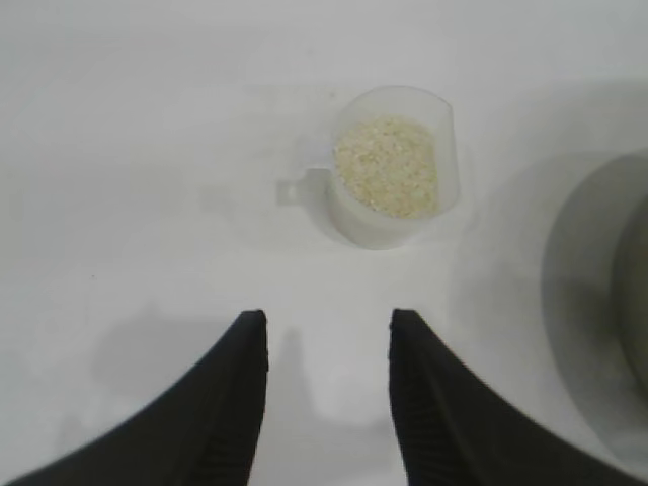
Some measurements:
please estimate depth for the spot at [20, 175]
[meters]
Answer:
0.299 m.
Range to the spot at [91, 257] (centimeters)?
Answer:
28.9 cm.
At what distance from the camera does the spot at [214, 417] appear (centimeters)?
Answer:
7.6 cm.
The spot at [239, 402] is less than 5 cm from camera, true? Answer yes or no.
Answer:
No.
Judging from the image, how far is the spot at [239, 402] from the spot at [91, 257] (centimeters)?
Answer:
23.2 cm.
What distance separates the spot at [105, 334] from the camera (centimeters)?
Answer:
27.8 cm.
